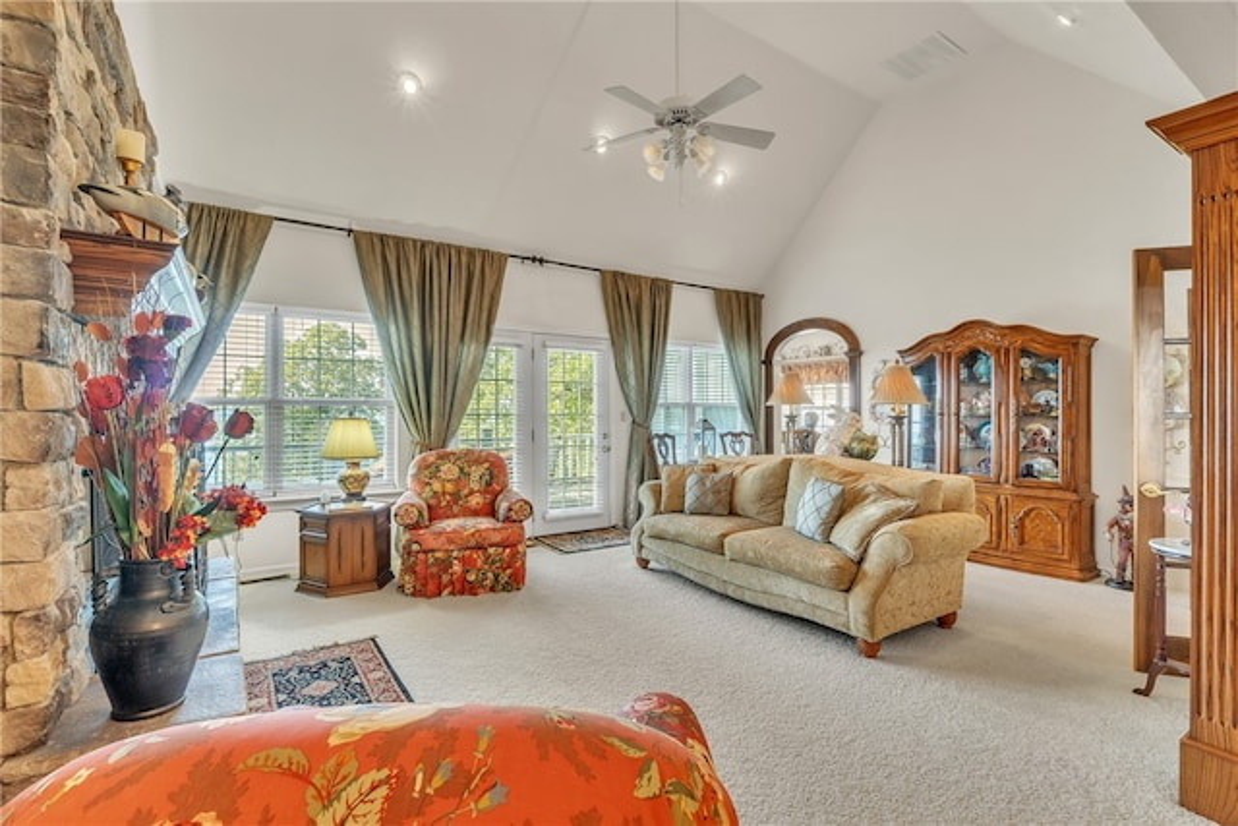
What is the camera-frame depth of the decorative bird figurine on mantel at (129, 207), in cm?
189.1
